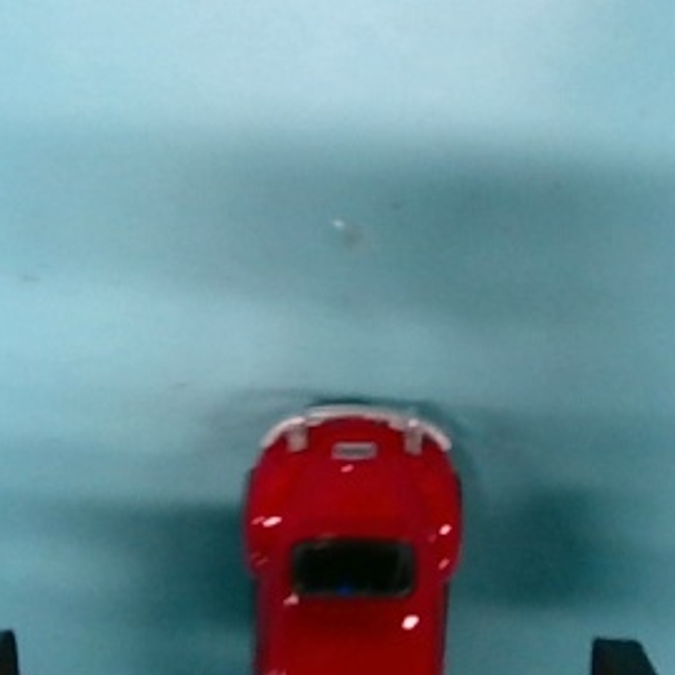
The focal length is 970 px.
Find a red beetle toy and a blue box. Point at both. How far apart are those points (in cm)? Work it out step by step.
Red beetle toy: at (347, 653), depth ≈ 19.2 cm
Blue box: at (322, 106), depth ≈ 19.8 cm
Offset in the image plane ≈ 11.0 cm
Depth offset = 19.8 - 19.2 = 0.6 cm
Distance = sqrt(offset in the image plane^2 + depth offset^2) = sqrt(11.0^2 + 0.6^2) = 11.0 cm
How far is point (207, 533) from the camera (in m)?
0.23
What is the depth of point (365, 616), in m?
0.19
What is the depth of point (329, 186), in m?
0.20
